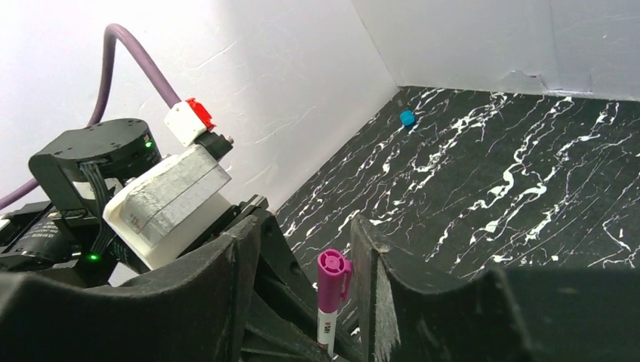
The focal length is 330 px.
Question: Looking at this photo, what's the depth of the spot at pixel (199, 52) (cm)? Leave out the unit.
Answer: 61.7

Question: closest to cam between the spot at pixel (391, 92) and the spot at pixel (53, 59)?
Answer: spot at pixel (53, 59)

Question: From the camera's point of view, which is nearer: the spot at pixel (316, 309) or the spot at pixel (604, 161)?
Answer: spot at pixel (316, 309)

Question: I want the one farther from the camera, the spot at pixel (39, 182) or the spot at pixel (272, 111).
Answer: spot at pixel (272, 111)

